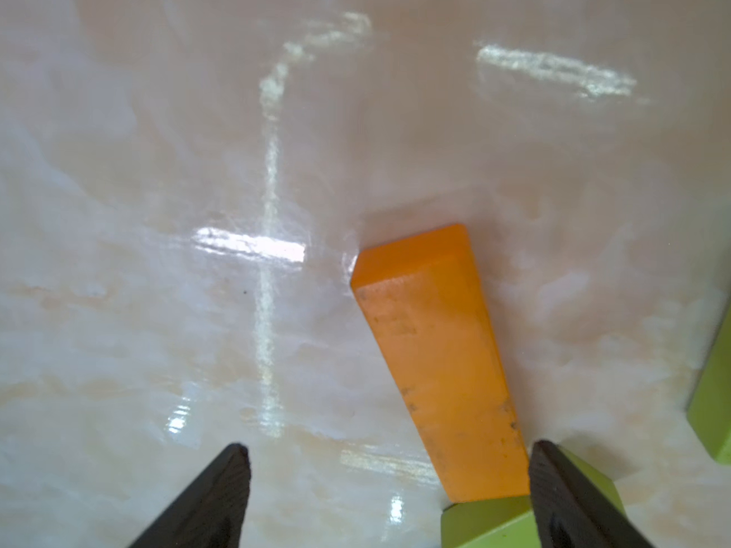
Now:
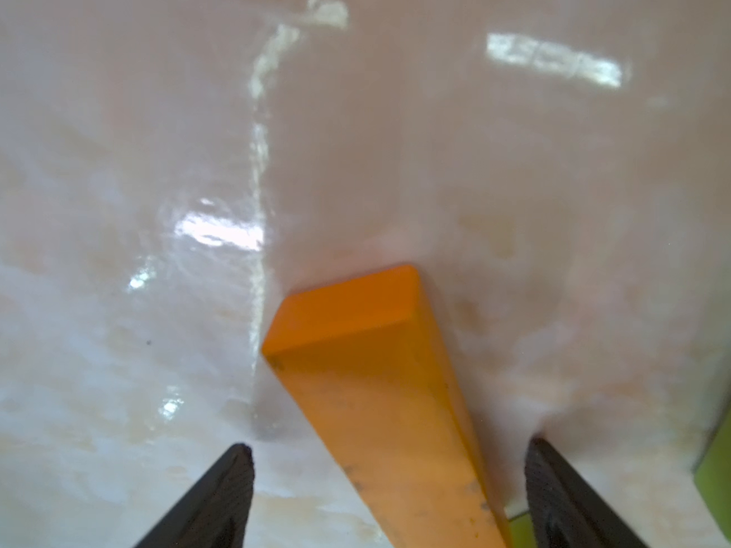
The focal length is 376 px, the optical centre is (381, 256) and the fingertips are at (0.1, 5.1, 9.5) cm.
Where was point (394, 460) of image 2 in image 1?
[443, 383]
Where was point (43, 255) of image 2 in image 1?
[174, 217]
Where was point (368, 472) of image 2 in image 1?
[421, 394]
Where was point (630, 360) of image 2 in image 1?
[631, 305]
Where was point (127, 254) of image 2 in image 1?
[240, 217]
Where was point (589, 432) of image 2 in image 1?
[599, 371]
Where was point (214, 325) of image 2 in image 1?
[300, 277]
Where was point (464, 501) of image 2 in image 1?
[496, 421]
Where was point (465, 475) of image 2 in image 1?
[499, 395]
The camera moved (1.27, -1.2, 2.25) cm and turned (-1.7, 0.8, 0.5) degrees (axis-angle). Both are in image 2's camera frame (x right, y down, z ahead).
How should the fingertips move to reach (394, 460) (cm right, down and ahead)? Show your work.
Same point in image 1: (443, 383)
Lens distortion: small
With the camera's turn undone = (443, 383) rotated by (1.7, -0.8, -0.5) degrees = (438, 370)
Shift in y = 370 - 460 = -90 px
Pixels from centre = 370 - 256 = 114 px
Depth = (focal length * move down - pixels from centre * move ahead) / shift = (376 * (-1.2) - 114 * 2.25) / (-90) = (-451.2 - 256.5) / (-90) = -707.7 / (-90) = 7.9 cm
Right of the camera ~ 0.3 cm
Down from the camera ~ 4.0 cm
Offset = (right, down, depth) - fingertips = (0.3, 4.0, 7.9) - (0.1, 5.1, 9.5) = (0.2, -1.1, -1.6) cm
Between the fingers? maybe
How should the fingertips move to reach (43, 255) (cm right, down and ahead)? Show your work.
Same point in image 1: (174, 217)
Lens distortion: small
With the camera's turn undone = (174, 217) rotated by (1.7, -0.8, -0.5) degrees = (166, 207)
Shift in x = 166 - 43 = 123 px
Pixels from centre = 166 - 381 = -215 px
Depth = (focal length * move right - pixels from centre * move ahead) / shift = (376 * 1.27 - (-215) * 2.25) / 123 = (477.52 - (-483.75)) / 123 = 961.27 / 123 = 7.8 cm
Right of the camera = (x - centre x) * depth / focal length = (43 - 381) * 7.8 / 376 = -7.0 cm
Down from the camera = (y - centre y) * depth / focal length = (255 - 256) * 7.8 / 376 = 0.0 cm
Offset = (right, down, depth) - fingertips = (-7.0, 0.0, 7.8) - (0.1, 5.1, 9.5) = (-7.1, -5.1, -1.7) cm
Between the fingers? no
